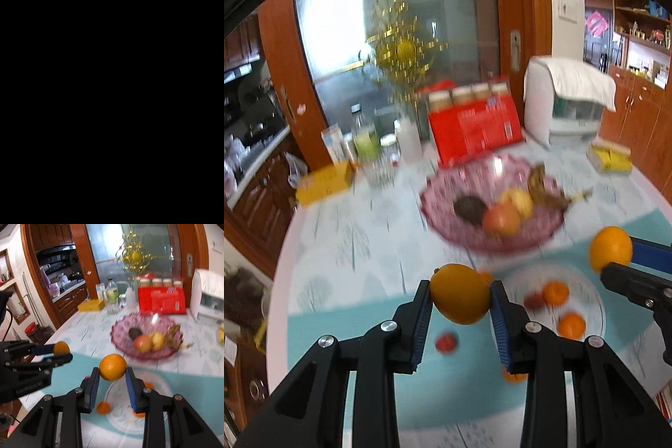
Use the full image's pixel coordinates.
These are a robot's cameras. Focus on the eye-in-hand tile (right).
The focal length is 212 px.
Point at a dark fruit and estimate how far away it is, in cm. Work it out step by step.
Pixel: (470, 208)
Opposite edges: (463, 221), (477, 195)
Span in pixels = √((477 - 463)² + (221 - 195)²) = 30 px
Real span ≈ 5.5 cm
Depth = focal length · real span / span in pixels = 212 · 5.5 / 30 = 38.9 cm
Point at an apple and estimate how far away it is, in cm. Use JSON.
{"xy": [501, 219], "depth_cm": 33.9}
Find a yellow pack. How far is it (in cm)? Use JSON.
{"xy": [610, 159], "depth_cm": 47.6}
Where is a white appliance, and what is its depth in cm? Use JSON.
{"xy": [565, 100], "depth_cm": 45.9}
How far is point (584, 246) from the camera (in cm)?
37.4
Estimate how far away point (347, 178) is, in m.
0.535
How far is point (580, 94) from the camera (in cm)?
41.9
